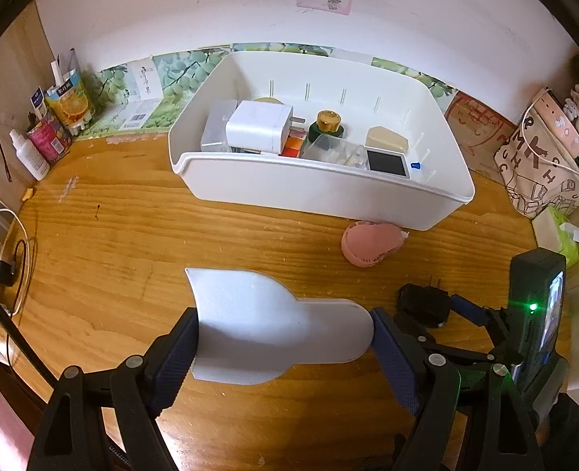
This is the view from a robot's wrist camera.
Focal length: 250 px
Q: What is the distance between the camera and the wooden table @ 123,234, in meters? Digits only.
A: 0.248
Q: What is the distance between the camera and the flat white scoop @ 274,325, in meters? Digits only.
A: 0.097
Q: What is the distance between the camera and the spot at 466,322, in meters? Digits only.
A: 0.221
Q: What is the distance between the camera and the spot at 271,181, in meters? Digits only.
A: 0.221
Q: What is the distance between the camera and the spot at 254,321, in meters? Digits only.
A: 0.097
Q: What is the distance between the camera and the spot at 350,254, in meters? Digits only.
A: 0.238
